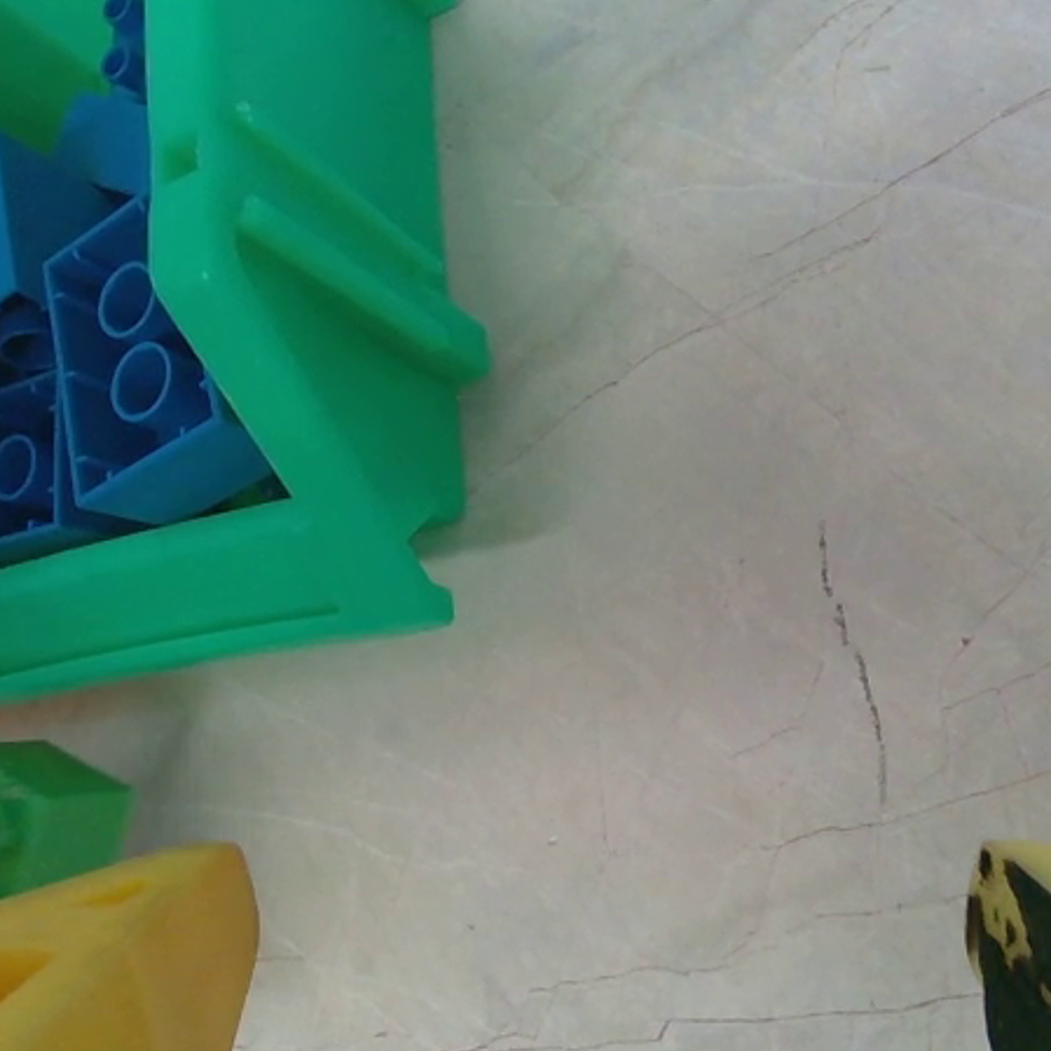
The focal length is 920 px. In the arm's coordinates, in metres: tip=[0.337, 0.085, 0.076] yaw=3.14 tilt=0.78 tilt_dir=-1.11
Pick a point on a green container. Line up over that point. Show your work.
Green container: at (296, 265)
Going straight down, the gripper lands at: (767, 836)
Error right in the picture ≈ -0.048 m
Error up in the picture ≈ 0.082 m
Picture right, in the arm's axes = (cos(yaw), sin(yaw)) = (cos(3.14), sin(3.14)) = (-1.000, 0.002)
Picture up, in the arm's axes = (-sin(yaw), cos(yaw)) = (-0.002, -1.000)
Move = error right * picture right + error up * picture up = -0.048 * (-1.000, 0.002) + 0.082 * (-0.002, -1.000) = (0.048, -0.082) m
Goal = tip + move = (0.337, 0.085) + (0.048, -0.082) = (0.385, 0.003) m
Length of the move = sqrt(0.048^2 + (-0.082)^2) = 0.095 m
Lined up to begin with (within 0.02 m)? 0.095 >= 0.02, so no
